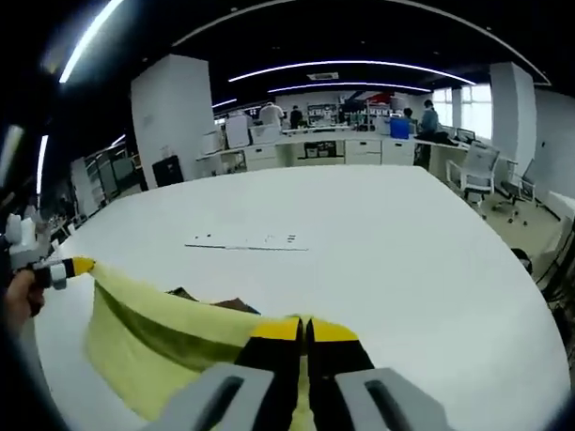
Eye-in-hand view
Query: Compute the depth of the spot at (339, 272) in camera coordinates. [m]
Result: 0.281 m
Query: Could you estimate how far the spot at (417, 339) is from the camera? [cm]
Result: 15.3 cm
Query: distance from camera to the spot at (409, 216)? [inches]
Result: 15.4 in
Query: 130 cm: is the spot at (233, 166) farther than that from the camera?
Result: yep
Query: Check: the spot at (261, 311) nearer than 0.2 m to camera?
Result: nope
